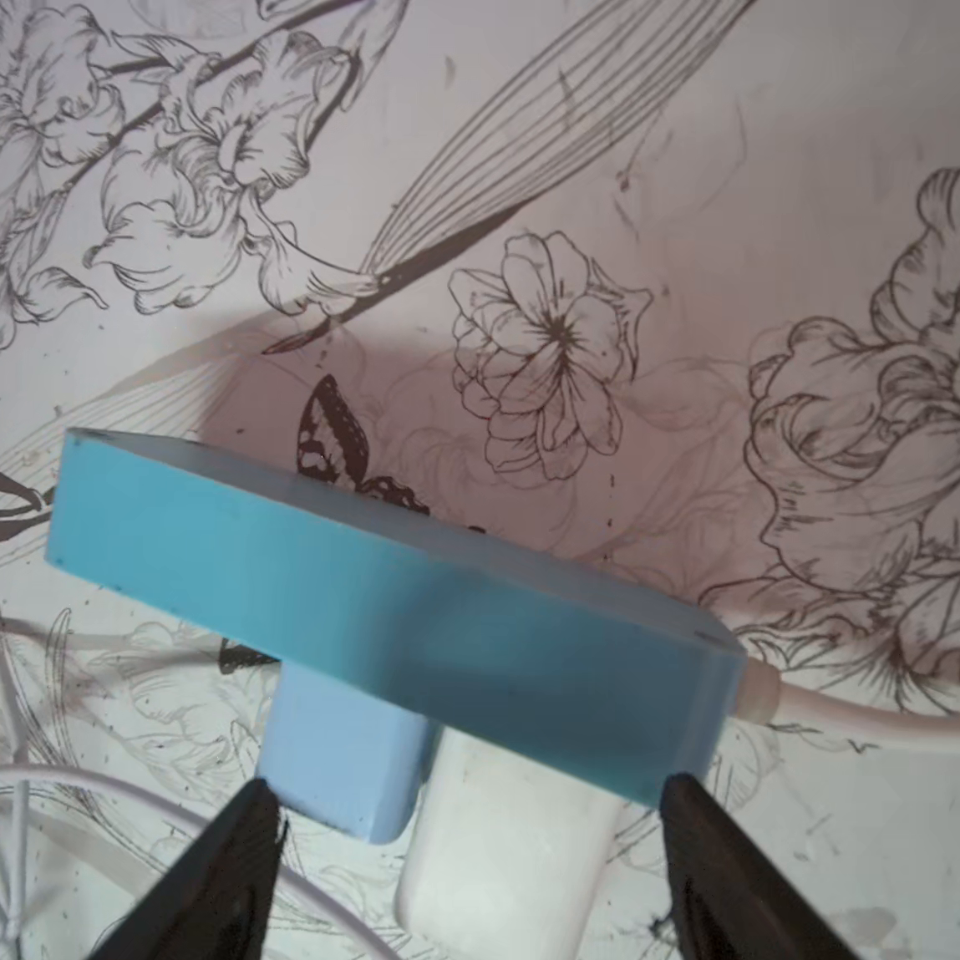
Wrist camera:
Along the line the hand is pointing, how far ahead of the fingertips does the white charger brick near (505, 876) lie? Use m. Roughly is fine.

Roughly 0.02 metres.

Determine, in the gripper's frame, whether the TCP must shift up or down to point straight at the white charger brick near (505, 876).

Down.

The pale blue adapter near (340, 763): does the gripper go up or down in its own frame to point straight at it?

Down.

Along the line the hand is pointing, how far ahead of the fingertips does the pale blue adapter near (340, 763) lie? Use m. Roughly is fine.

Roughly 0.04 metres.

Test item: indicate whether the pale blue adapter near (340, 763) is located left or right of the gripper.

Left.

